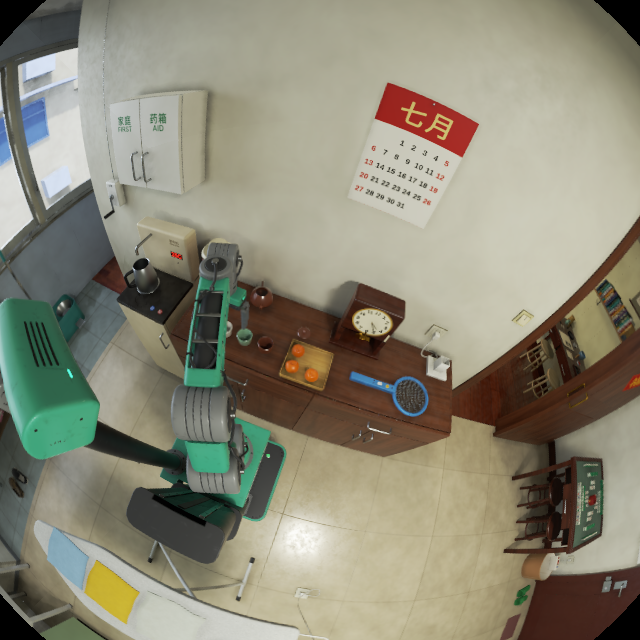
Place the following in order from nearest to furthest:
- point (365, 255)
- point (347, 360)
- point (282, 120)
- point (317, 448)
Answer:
point (282, 120)
point (365, 255)
point (347, 360)
point (317, 448)

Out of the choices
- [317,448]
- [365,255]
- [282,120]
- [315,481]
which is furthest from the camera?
[317,448]

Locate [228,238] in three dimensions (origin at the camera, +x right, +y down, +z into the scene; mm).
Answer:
(-441, -392, 1126)

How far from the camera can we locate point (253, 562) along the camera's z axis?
1048 mm

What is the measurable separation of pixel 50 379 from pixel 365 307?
37.60 inches

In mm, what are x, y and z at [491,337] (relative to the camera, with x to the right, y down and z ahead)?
(903, 92, 1125)

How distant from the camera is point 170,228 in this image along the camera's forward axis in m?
1.02

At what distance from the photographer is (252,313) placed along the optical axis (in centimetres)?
121.6

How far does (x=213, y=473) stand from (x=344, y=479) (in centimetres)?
147.8

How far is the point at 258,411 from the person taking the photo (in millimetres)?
1496

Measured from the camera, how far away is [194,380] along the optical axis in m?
0.38

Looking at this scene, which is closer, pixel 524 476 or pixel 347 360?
pixel 347 360

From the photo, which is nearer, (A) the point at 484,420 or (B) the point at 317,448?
(B) the point at 317,448

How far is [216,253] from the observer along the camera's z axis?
544 millimetres

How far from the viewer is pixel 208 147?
0.78m

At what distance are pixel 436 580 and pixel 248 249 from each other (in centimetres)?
270.7

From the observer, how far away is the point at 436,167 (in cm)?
65.3

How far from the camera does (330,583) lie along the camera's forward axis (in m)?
1.04

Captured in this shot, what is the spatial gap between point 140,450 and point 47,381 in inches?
14.53

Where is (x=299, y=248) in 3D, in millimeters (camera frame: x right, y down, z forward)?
(-89, -311, 1072)

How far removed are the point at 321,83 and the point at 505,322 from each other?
126.9cm

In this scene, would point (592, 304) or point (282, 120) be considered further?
point (592, 304)

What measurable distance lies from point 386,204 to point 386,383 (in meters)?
0.77
